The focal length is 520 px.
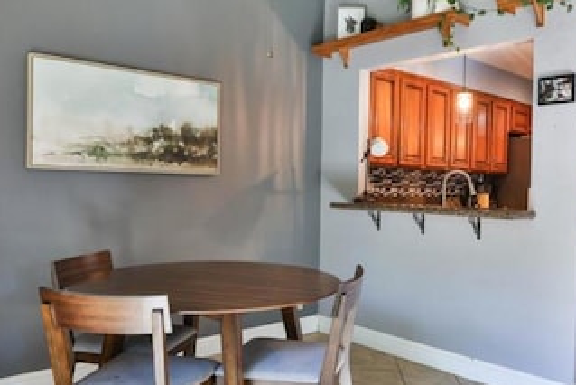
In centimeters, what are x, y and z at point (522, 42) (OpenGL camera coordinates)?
(138, 87, -296)

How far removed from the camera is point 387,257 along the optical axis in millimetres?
3688

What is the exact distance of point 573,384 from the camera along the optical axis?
8.88 ft

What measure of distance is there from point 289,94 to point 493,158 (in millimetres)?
2529

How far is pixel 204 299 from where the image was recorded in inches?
75.2

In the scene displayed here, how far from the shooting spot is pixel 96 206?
305cm

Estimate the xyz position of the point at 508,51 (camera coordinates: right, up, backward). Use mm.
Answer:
(1726, 1098, -3961)

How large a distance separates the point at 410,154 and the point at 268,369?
2.78 m

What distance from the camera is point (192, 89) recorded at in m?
3.38

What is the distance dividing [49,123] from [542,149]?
272cm

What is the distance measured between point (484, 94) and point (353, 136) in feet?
6.37

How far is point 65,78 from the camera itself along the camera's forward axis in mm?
2880

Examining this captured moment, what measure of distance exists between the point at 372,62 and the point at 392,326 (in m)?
1.91

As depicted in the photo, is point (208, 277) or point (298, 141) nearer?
point (208, 277)

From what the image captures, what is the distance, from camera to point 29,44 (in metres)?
2.80

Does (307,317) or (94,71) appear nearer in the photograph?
(94,71)

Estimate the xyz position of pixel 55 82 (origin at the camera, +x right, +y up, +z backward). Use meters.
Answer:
(-1.25, 0.59, -2.85)

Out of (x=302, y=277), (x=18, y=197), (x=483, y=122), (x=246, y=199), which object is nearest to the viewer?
(x=302, y=277)

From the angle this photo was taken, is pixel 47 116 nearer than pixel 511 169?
Yes

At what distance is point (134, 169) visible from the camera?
315 cm

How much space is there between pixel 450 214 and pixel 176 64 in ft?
6.46

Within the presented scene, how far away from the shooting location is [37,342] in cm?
288

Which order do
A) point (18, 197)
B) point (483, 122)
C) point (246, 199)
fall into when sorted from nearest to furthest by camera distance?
point (18, 197)
point (246, 199)
point (483, 122)
